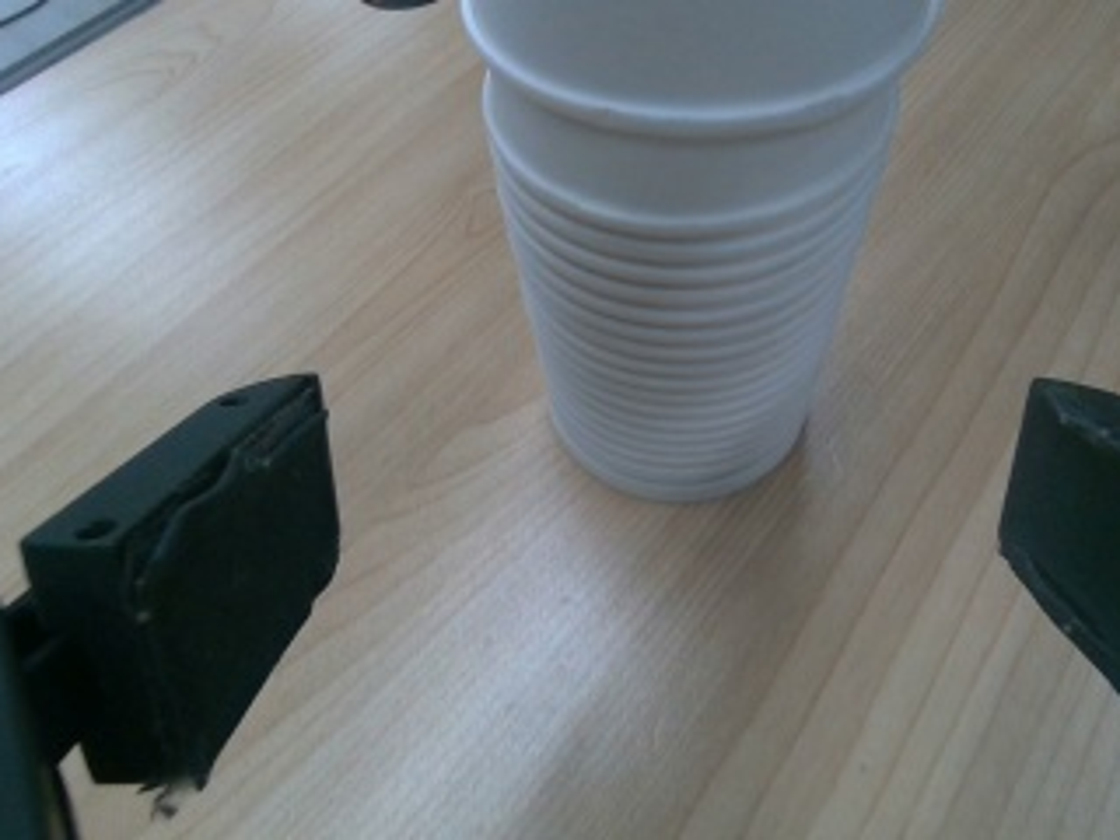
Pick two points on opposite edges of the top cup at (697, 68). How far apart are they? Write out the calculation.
True size: about 5.9 cm
Edges: (491, 68), (901, 68)
Apparent size = 901 - 491 = 410 px
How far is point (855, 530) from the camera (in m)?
0.191
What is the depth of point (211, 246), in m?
0.254
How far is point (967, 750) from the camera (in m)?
0.164
